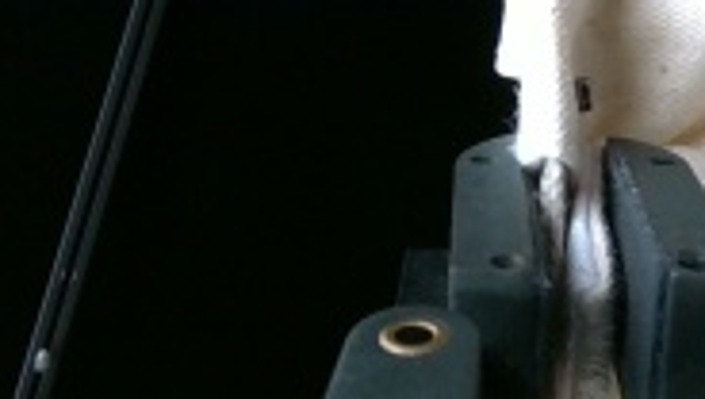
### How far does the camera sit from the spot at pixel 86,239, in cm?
113

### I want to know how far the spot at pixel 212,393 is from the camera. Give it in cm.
120

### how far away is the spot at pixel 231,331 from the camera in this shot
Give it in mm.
1204

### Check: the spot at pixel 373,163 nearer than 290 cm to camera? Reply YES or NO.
YES

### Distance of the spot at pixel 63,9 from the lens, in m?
1.12

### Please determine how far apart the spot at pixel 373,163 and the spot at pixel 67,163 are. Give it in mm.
413

